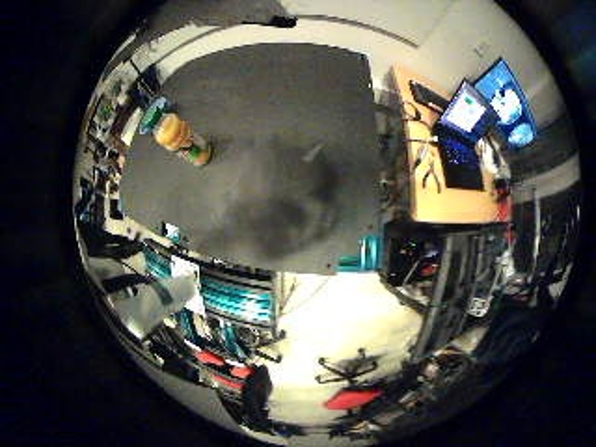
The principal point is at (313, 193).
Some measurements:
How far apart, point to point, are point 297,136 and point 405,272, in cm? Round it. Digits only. 136
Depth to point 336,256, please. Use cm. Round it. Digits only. 30
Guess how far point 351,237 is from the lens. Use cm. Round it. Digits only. 31
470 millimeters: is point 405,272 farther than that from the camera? Yes
